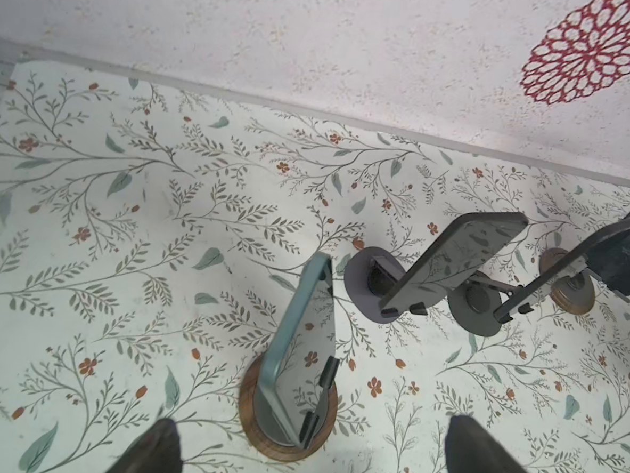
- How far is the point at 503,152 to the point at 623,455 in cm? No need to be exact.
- Approximately 43cm
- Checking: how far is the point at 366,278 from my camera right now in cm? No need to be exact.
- Approximately 41cm
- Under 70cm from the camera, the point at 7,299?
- Yes
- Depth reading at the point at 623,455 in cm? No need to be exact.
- Approximately 43cm
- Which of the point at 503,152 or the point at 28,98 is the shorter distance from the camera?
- The point at 28,98
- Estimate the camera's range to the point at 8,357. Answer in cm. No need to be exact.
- Approximately 29cm
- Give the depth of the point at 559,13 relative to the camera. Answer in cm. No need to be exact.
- Approximately 42cm
